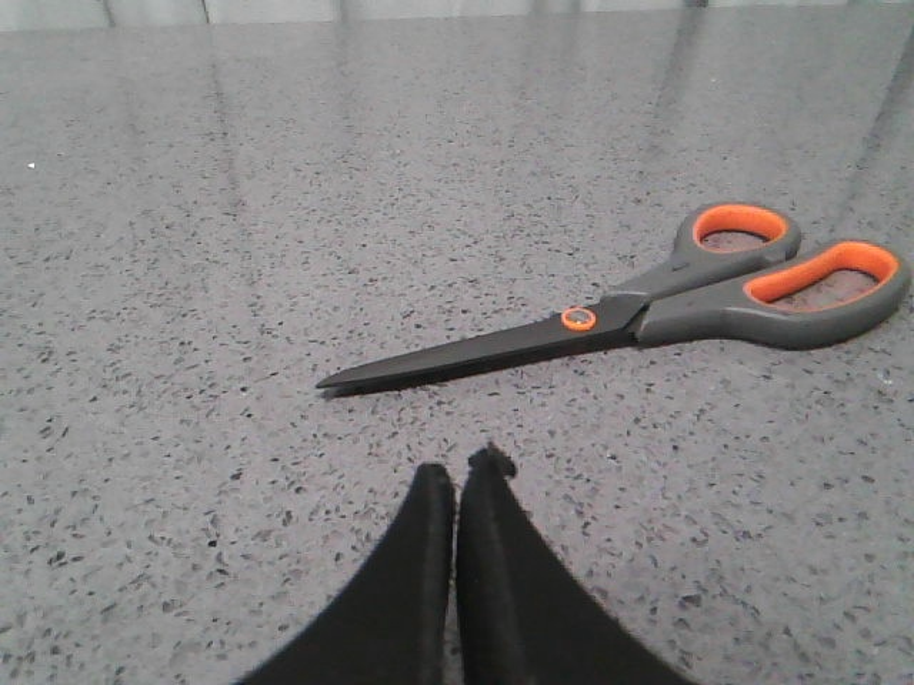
Where along the depth axis is the scissors located at 709,291, counting from the camera? A rough figure will do. Say it as you would aloud. Twenty-three centimetres
The gripper needs to line up with the scissors located at 709,291; what side-to-side move does that take? A rough figure will do. Say it as you would aloud. Eight centimetres to the right
